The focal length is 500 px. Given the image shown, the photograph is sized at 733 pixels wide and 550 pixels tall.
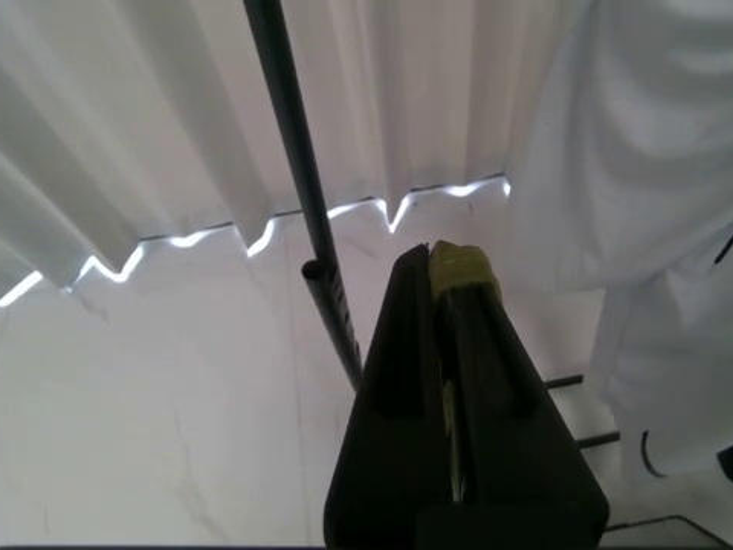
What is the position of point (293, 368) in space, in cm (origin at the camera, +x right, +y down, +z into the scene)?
(-18.2, 23.8, 125.7)

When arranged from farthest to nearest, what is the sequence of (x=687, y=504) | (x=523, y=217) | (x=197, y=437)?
1. (x=197, y=437)
2. (x=687, y=504)
3. (x=523, y=217)

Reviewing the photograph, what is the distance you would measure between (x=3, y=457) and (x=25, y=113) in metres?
0.809

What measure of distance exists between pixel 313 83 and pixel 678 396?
3.094 feet

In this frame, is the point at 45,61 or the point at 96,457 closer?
the point at 45,61

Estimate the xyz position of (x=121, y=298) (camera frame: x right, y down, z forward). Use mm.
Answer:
(-688, 68, 1421)

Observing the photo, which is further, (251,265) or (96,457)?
(251,265)

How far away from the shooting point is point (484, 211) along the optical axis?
1.456m

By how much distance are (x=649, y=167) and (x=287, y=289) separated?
1038 mm

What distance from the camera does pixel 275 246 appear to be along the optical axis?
146.2cm

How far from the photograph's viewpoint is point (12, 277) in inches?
57.09

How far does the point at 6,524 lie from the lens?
113.6 cm

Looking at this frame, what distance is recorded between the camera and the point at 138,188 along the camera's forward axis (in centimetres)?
132.9

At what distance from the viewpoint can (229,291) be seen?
1.397 metres

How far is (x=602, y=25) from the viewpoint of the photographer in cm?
45.3

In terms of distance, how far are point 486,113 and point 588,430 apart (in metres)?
0.818

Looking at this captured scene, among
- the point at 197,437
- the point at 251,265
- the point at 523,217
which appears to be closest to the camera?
the point at 523,217

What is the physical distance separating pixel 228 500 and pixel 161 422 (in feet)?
0.863

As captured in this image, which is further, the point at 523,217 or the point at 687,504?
the point at 687,504

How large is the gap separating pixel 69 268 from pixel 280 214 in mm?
618

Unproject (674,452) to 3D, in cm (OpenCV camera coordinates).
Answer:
(41.5, 24.0, 64.3)

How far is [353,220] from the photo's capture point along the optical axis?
4.866 feet

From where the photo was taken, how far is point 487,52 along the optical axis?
1126mm
